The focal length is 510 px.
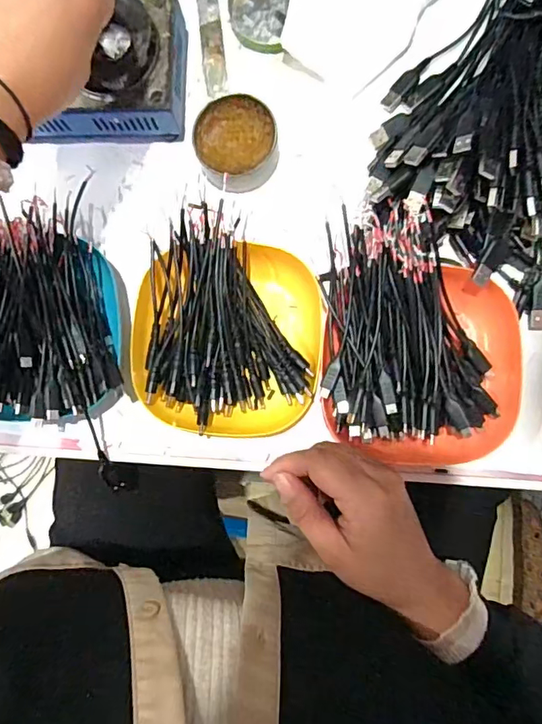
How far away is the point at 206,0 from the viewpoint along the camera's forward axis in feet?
1.428

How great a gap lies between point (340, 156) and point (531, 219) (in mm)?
149

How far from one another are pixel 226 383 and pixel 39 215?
0.186 m

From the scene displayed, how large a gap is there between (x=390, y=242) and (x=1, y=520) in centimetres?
87.1

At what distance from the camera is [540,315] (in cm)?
38.0

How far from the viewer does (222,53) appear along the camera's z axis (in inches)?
16.92

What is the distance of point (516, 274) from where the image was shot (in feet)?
1.290

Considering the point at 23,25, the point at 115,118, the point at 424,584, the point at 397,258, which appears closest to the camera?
the point at 23,25

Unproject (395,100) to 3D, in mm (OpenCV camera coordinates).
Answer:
(96, -200, 411)

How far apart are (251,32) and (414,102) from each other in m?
0.142

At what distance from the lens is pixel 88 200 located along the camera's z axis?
428mm

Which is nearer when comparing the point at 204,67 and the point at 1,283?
the point at 1,283

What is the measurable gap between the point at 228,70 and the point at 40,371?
28.1 centimetres

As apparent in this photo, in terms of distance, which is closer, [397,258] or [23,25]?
[23,25]

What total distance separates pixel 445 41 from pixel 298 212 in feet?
0.552

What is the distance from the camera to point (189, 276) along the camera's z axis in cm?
38.1

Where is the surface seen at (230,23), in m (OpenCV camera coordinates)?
(-0.032, -0.270, 0.431)

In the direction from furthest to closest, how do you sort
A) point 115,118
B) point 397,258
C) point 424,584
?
point 115,118 > point 397,258 > point 424,584

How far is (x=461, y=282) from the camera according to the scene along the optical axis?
386 millimetres

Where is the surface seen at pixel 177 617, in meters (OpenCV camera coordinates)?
(-0.053, 0.146, 0.284)

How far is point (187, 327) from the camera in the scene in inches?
15.03

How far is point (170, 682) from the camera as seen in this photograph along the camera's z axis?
9.17 inches
